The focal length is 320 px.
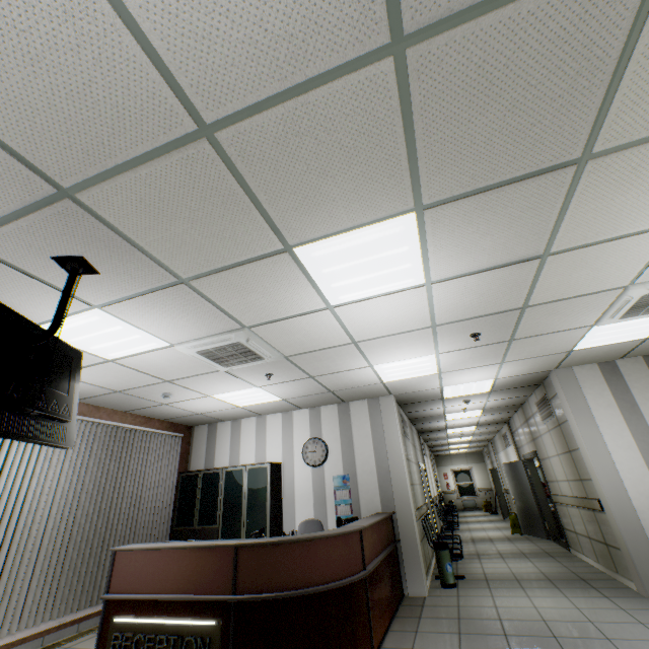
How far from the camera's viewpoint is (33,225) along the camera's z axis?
7.07 feet

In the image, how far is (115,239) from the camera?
7.62 ft

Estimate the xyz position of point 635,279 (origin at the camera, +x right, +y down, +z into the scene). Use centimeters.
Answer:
(321, -47, 335)

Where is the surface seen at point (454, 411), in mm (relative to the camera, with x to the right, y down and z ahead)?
(3504, 2332, 8727)

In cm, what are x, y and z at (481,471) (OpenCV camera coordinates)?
(1003, 938, 2077)

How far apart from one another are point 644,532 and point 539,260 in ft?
15.9

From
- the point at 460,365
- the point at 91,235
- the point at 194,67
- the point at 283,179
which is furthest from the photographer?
the point at 460,365

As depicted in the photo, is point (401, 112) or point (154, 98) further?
point (401, 112)

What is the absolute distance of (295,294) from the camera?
312 cm

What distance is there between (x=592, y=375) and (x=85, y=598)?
905 cm

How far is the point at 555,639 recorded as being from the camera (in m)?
3.52

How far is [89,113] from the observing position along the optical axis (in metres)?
1.57

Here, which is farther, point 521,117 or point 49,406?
point 49,406

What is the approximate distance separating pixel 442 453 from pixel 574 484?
15.6 m

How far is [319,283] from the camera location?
2984 mm

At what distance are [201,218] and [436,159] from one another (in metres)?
1.55

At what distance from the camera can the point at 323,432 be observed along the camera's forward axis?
22.7 feet

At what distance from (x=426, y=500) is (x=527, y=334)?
6.45m

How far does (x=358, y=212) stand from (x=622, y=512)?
6136 mm

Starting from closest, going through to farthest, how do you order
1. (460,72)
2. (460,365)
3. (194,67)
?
(194,67), (460,72), (460,365)

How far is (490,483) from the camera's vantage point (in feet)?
66.7

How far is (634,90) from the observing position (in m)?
1.66

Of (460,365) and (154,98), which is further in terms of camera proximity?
(460,365)
